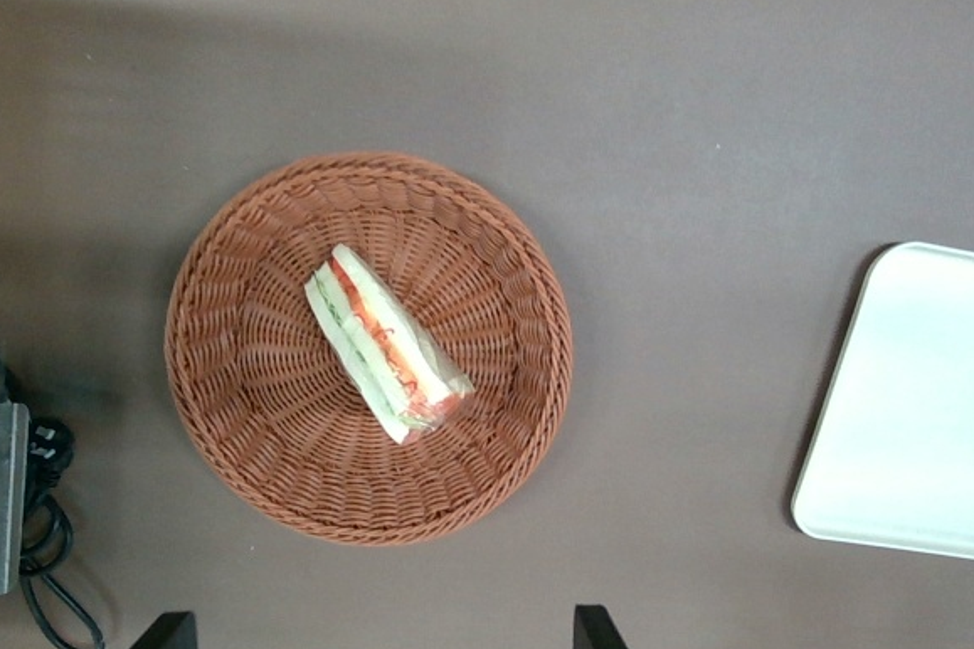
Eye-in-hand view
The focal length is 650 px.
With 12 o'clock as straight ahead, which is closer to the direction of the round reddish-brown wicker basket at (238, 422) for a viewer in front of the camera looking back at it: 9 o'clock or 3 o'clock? 3 o'clock.
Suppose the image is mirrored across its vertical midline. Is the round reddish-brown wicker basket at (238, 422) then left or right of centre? Right.
